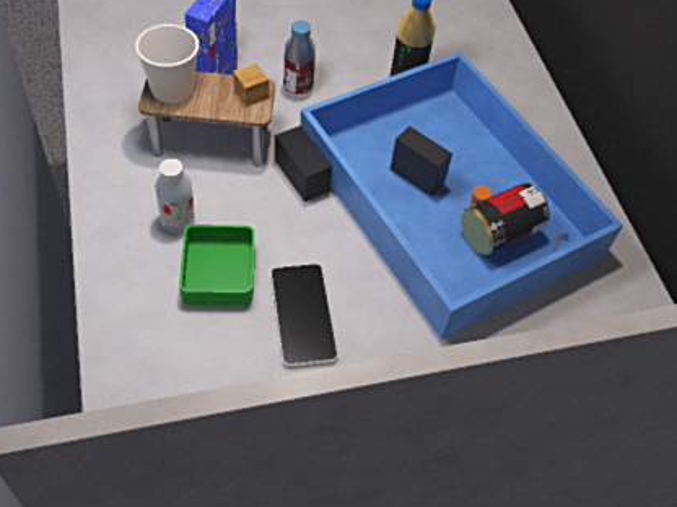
distance camera to the cup @ (168, 51):
119 cm.
pixel (388, 181) to the phone @ (303, 316) straight line:
28 cm.
line length the cup @ (168, 51) to the tray @ (217, 265):
32 cm.
pixel (477, 160) depth (from camera):
131 cm.
